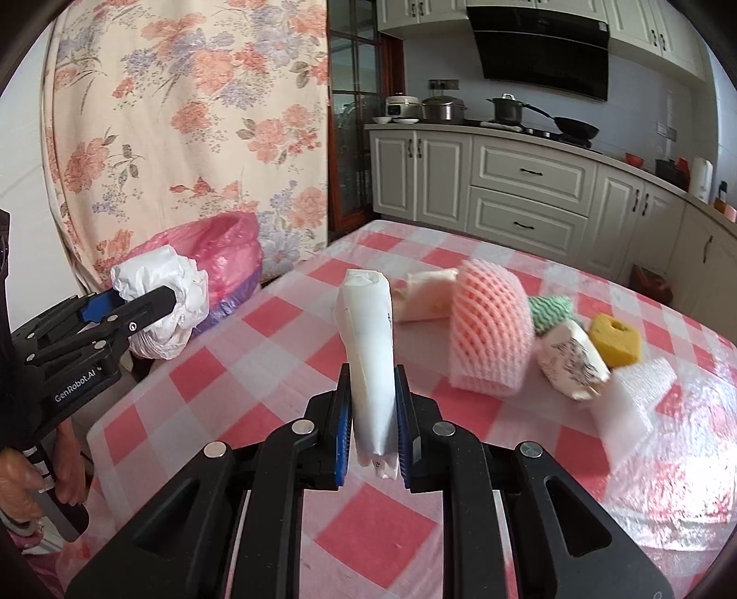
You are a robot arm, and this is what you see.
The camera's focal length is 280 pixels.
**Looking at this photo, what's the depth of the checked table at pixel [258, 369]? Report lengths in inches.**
Approximately 9.9 inches.

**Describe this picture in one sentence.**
Black gripper jaws hold a white object over a table with a checked cover and assorted scraps on it, while another gripper at the left holds something white and crumpled, with kitchen cabinets behind.

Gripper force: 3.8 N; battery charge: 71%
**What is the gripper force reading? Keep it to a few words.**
3.8 N

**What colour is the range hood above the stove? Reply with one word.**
Black

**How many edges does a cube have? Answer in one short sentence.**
A cube has twelve edges.

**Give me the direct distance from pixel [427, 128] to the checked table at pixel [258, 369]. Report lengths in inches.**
Approximately 69.0 inches.

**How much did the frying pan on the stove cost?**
Can't tell from the photo.

